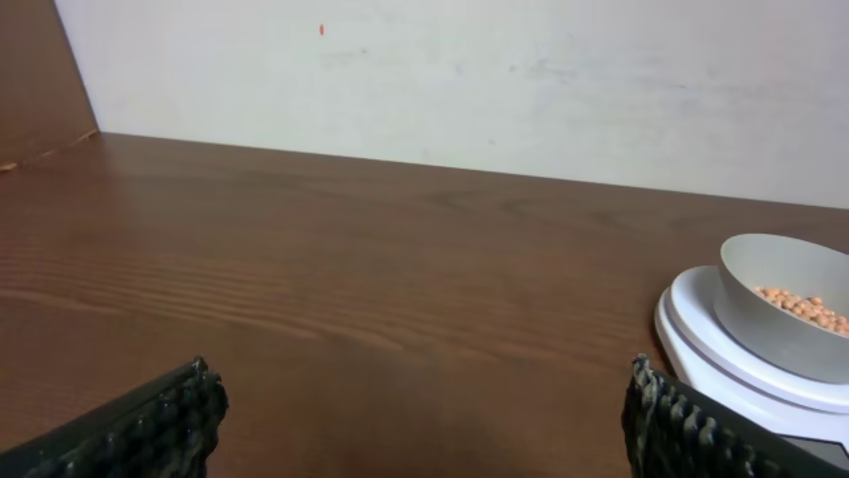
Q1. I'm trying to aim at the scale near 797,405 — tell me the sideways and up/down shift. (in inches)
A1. right 9.2 in, then down 5.5 in

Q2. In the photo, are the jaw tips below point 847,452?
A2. no

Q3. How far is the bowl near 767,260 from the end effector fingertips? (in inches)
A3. 13.9 in

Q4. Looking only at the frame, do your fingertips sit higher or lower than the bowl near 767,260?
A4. lower

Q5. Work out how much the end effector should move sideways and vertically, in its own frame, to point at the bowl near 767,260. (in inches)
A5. right 10.4 in, then down 3.5 in

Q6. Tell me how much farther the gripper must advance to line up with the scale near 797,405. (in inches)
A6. 4.9 in

